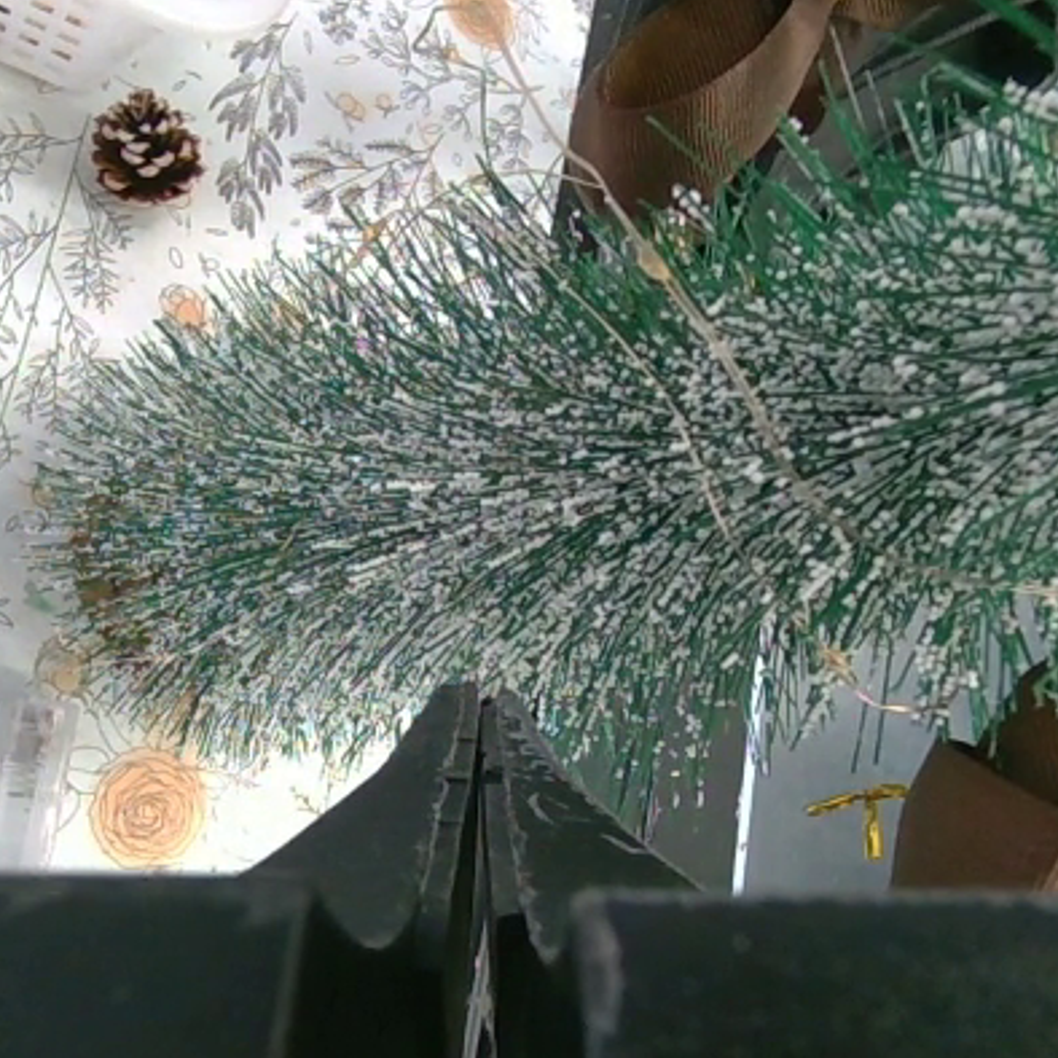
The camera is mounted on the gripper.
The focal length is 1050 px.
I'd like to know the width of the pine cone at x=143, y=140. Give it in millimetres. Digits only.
36
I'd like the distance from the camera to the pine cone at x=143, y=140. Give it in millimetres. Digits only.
365
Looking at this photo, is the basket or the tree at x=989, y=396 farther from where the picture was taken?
basket
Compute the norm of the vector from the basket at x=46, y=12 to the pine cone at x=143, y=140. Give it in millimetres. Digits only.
51
